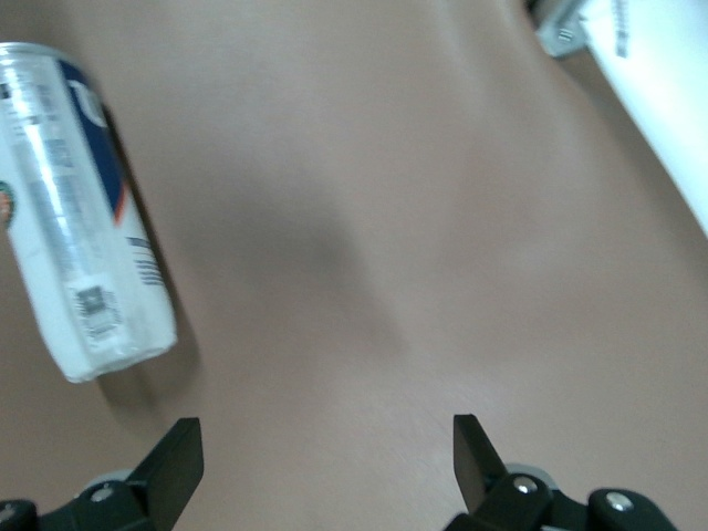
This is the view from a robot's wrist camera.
### Would a 7 centimeters advance of the TCP along its approach vector fall short of the can at pixel column 79, row 210?
[A] No
[B] Yes
[B] Yes

### How much do I need to move up or down, in my own frame, to center the gripper on the can at pixel column 79, row 210?
[A] up 8 centimeters
[B] down 8 centimeters
[A] up 8 centimeters

### What's the left-right separation from the fingertips to the can at pixel column 79, row 210?
[A] right 16 centimeters
[B] left 16 centimeters
[B] left 16 centimeters

